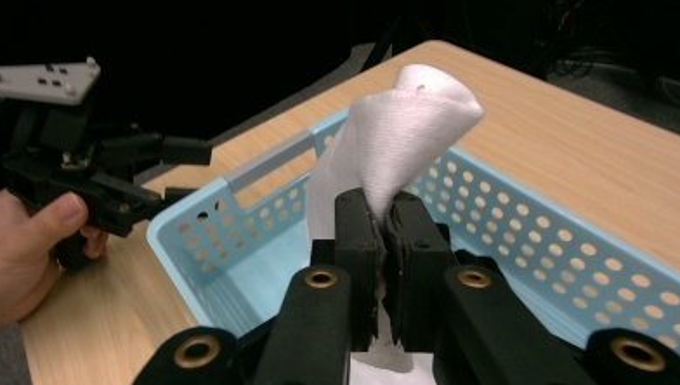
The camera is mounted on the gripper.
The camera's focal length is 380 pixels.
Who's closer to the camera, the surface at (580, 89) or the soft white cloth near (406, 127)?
The soft white cloth near (406, 127).
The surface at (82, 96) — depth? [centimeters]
24.4 cm.
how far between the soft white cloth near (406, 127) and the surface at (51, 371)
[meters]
0.320 m.
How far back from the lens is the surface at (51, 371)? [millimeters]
272 mm.
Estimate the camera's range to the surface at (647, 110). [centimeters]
143.3 cm.
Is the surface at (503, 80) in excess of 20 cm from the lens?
Yep.
